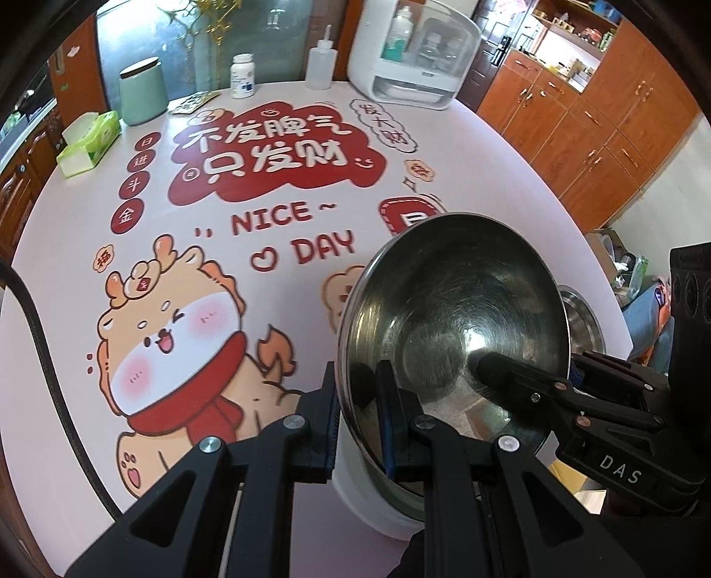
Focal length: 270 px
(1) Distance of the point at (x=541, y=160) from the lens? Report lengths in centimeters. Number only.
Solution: 141.5
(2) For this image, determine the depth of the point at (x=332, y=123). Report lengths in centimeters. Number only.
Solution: 41.6
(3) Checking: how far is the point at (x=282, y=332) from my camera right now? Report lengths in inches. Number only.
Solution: 9.5
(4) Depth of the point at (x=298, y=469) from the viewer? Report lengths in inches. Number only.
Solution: 2.6
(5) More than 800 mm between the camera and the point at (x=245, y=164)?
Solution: No.
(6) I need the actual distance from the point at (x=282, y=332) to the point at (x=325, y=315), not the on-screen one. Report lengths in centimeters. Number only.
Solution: 4.3
